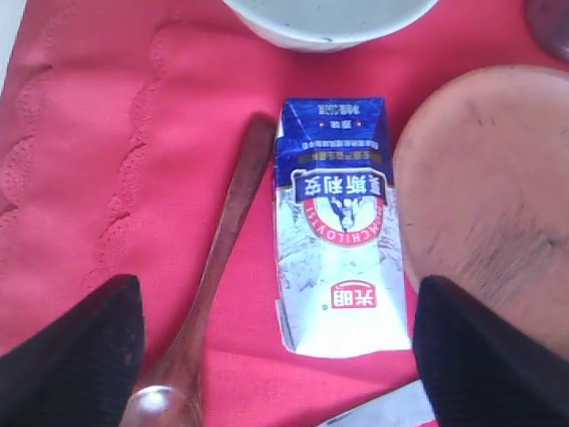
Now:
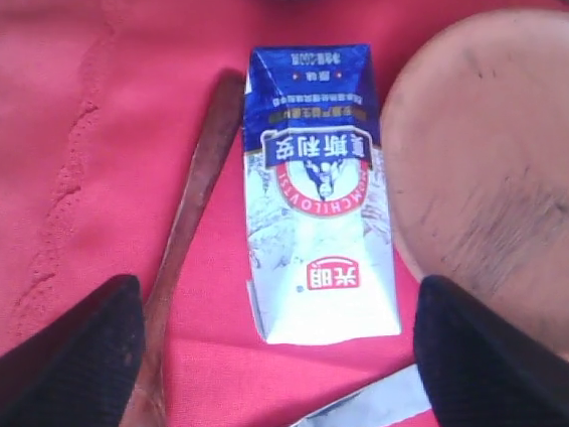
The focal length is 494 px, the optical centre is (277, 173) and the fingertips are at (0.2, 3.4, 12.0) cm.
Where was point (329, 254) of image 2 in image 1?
[350, 278]
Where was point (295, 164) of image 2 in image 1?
[321, 200]
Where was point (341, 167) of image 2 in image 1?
[361, 203]
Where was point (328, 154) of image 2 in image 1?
[349, 192]
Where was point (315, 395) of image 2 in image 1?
[333, 403]
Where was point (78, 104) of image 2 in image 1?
[129, 140]
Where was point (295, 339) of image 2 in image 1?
[317, 352]
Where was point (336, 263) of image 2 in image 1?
[356, 286]
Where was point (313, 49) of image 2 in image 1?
[335, 101]
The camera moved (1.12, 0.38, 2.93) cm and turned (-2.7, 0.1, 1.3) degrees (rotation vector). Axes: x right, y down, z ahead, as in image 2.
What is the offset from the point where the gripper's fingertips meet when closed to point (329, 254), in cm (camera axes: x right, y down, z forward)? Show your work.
Same point in image 1: (350, 278)
Lens distortion: small
Without the rotation = (350, 278) rotated by (2.7, -0.1, -1.3) degrees = (351, 252)
Parallax in x = 351 - 329 = 22 px
Pixels from centre = 351 - 277 = 74 px
Depth = (focal length × move right - pixels from centre × move ahead) / parallax = (494 × 1.12 - 74 × 2.93) / 22 = (553.28 - 216.82) / 22 = 336.46 / 22 = 15.3 cm
Right of the camera = (x - centre x) × depth / focal length = (329 - 277) × 15.3 / 494 = 1.6 cm
Down from the camera = (y - centre y) × depth / focal length = (254 - 173) × 15.3 / 494 = 2.5 cm
Offset = (right, down, depth) - fingertips = (1.6, 2.5, 15.3) - (0.2, 3.4, 12.0) = (1.4, -0.9, 3.3) cm
Is that point where the fingertips would close? no
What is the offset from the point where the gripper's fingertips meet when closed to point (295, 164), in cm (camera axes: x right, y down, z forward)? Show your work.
Same point in image 1: (321, 200)
Lens distortion: small
Without the rotation = (321, 200) rotated by (2.7, -0.1, -1.3) degrees = (320, 176)
Parallax in x = 320 - 295 = 25 px
Pixels from centre = 320 - 277 = 43 px
Depth = (focal length × move right - pixels from centre × move ahead) / parallax = (494 × 1.12 - 43 × 2.93) / 25 = (553.28 - 125.99) / 25 = 427.29 / 25 = 17.1 cm
Right of the camera = (x - centre x) × depth / focal length = (295 - 277) × 17.1 / 494 = 0.6 cm
Down from the camera = (y - centre y) × depth / focal length = (164 - 173) × 17.1 / 494 = -0.3 cm
Offset = (right, down, depth) - fingertips = (0.6, -0.3, 17.1) - (0.2, 3.4, 12.0) = (0.4, -3.7, 5.1) cm
Is that point where the fingertips would close? no
